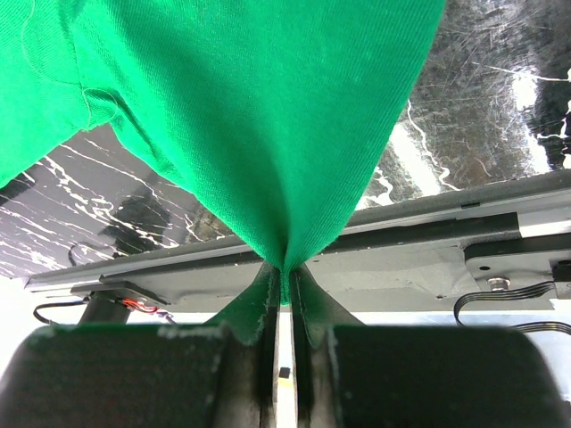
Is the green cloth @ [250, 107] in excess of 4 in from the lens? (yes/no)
Yes.
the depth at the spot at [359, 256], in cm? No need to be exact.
Approximately 26 cm.
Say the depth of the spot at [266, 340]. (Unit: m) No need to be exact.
Approximately 0.09 m.
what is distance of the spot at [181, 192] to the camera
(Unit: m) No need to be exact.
Approximately 0.24 m.
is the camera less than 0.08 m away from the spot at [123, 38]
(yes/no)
No.
